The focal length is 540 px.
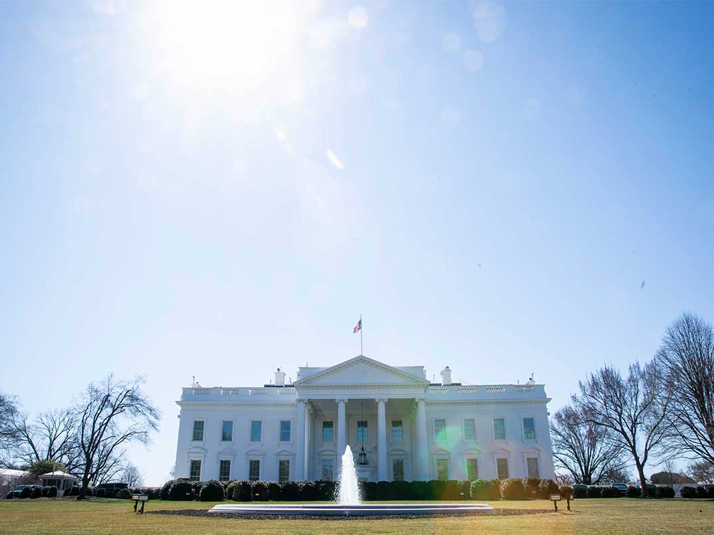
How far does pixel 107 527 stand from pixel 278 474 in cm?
3155

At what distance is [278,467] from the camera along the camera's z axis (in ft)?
147

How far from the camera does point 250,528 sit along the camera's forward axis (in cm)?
1427

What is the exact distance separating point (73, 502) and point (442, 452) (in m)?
26.9

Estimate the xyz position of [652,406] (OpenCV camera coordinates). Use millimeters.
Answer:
(24128, 11394, 43524)

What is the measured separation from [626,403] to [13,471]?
74.7 m

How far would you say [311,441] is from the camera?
150 ft

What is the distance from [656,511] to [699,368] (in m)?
18.9

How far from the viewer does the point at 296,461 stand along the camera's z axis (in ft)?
139

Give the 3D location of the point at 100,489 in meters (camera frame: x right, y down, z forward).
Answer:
(-20.22, 17.56, 42.89)

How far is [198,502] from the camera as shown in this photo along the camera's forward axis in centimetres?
3068

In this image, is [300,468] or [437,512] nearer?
[437,512]

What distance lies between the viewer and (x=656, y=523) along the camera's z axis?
15705 millimetres

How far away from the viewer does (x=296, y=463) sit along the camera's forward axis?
42304mm

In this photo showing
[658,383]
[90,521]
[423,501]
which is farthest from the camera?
[658,383]

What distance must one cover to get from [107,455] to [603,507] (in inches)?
1784

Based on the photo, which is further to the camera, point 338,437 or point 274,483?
point 338,437

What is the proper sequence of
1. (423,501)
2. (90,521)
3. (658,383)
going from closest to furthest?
(90,521)
(423,501)
(658,383)

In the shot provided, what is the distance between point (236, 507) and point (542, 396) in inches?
1266

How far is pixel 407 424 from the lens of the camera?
46.8 metres

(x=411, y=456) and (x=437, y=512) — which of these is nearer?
(x=437, y=512)

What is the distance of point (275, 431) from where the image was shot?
4601cm

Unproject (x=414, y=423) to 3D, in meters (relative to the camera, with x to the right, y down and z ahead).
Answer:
(4.93, 13.39, 45.87)
